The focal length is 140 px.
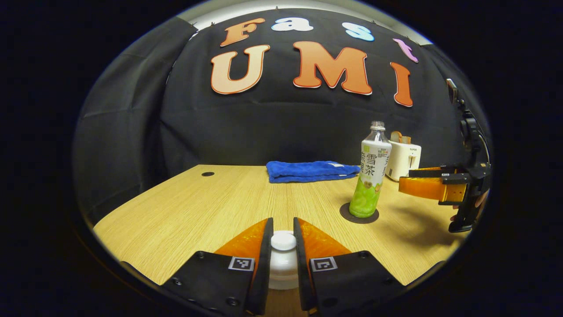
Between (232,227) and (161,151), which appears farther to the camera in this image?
(161,151)

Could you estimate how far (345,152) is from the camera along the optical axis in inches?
24.47

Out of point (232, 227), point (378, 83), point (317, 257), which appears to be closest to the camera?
point (317, 257)

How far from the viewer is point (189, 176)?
1.656 ft

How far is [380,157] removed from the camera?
8.00 inches

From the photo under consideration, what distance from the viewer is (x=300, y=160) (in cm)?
64.9

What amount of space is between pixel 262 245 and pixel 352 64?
806mm

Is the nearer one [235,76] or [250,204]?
[250,204]

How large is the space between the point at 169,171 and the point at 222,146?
44.7 cm

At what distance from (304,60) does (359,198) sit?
2.207 ft

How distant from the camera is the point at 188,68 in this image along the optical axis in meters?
0.510

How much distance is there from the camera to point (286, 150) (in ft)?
2.091

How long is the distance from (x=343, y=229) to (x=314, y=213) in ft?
0.277

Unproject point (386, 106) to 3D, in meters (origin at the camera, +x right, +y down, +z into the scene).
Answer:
(0.521, -0.299, 0.502)

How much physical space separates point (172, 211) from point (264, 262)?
0.330 meters

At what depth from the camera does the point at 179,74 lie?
1.659 feet

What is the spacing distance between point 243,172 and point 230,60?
656mm

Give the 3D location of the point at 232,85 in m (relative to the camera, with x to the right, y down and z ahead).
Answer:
(-0.237, -0.407, 0.560)

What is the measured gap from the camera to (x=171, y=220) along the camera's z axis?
0.218m

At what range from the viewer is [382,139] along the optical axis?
7.90 inches

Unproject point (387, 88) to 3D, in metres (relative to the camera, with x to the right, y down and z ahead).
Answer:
(0.548, -0.417, 0.475)

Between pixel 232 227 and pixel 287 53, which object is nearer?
pixel 232 227

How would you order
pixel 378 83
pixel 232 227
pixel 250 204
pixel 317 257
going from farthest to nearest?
pixel 378 83, pixel 250 204, pixel 232 227, pixel 317 257
